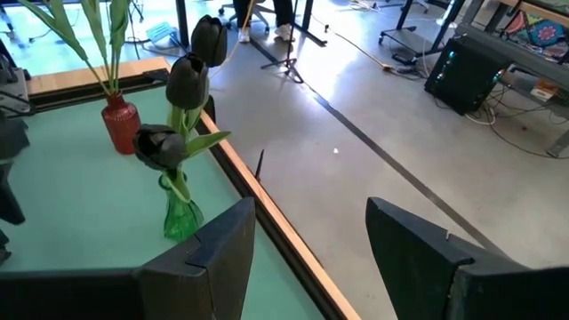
Q1. From the camera, how far is the red vase? Give it in inches. Roughly is fine. Just the number.
A1. 20

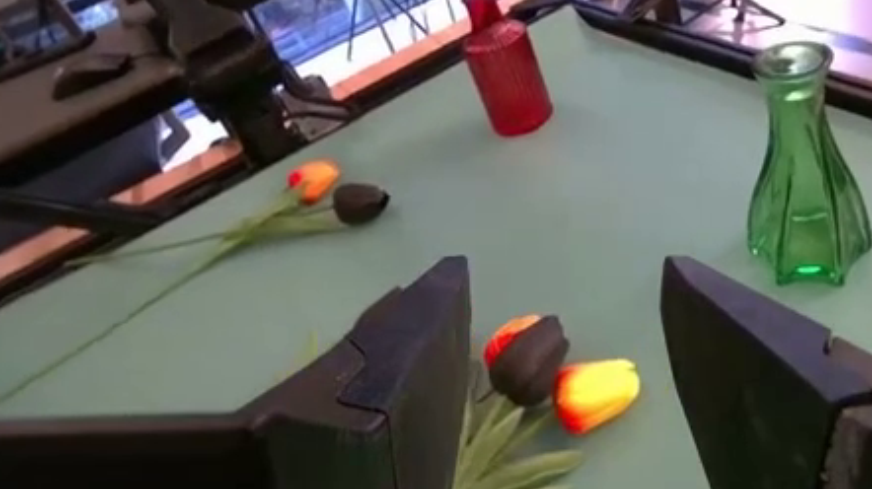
Q2. From the camera, how far is the red vase? Give it in inches. Roughly is fine. Just the number.
A2. 21

